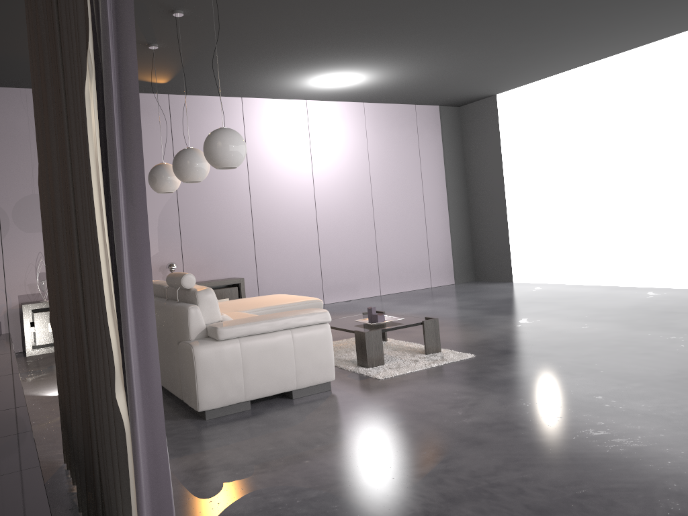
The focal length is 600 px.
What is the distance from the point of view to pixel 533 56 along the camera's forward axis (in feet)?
24.2

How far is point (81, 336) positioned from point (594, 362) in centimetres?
336

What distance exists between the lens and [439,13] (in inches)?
220

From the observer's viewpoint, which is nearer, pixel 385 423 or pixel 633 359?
pixel 385 423

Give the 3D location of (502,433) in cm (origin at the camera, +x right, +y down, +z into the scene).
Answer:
(76, 99, 287)

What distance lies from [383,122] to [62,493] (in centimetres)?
756

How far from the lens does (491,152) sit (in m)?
9.67

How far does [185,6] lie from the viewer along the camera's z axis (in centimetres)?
491

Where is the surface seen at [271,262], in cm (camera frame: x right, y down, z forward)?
(-101, 47, 829)

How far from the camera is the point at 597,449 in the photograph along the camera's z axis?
2574mm

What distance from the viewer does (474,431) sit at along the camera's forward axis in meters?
2.93

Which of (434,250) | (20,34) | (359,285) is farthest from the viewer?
(434,250)

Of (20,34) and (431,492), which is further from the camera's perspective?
(20,34)

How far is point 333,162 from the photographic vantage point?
29.1ft

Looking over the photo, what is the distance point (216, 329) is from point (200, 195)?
4537 millimetres

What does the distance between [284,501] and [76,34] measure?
5.98ft

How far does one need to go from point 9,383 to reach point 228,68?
168 inches

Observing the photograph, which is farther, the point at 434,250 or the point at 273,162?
the point at 434,250

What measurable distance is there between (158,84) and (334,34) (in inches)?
97.9

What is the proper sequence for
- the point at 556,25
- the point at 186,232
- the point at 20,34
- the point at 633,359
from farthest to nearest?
the point at 186,232 → the point at 556,25 → the point at 20,34 → the point at 633,359

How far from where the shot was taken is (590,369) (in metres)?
3.89

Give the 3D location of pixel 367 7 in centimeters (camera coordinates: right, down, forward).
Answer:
(21, -196, 527)

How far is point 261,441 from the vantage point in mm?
3060
